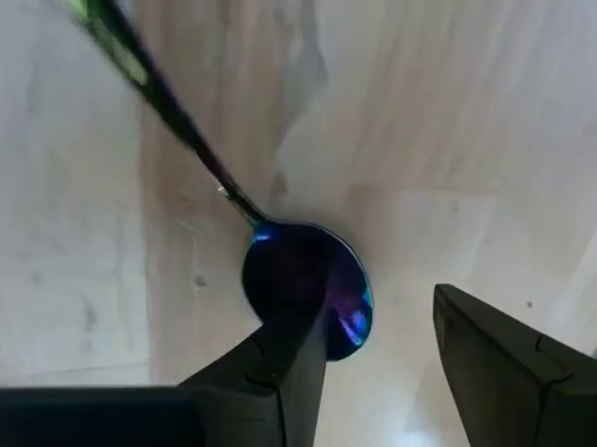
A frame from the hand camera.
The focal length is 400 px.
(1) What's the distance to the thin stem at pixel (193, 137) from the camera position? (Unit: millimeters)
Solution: I'd estimate 85 millimeters.
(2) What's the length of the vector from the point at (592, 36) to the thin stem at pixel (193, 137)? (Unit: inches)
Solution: About 3.7 inches apart.
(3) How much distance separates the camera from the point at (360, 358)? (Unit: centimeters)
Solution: The point at (360, 358) sits about 13.0 centimeters away.
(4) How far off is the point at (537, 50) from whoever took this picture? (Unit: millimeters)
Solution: The camera is 87 millimeters from the point at (537, 50).
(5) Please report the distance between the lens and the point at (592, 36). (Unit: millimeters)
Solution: Somewhere near 87 millimeters.
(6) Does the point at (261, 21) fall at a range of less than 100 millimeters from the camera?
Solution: yes
